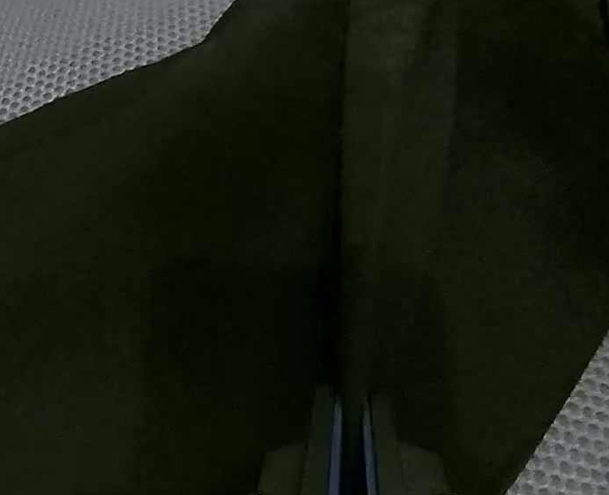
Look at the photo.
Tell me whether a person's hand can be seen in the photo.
No, there is no person's hand in view.
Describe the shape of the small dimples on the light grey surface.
Small and roundish
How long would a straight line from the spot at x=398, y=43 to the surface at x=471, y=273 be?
3.6 in
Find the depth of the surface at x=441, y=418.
5.7 in
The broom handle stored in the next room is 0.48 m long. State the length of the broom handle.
The broom handle is 0.48 m long.
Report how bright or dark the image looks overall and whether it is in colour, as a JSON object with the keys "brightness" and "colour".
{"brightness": "dark", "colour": true}
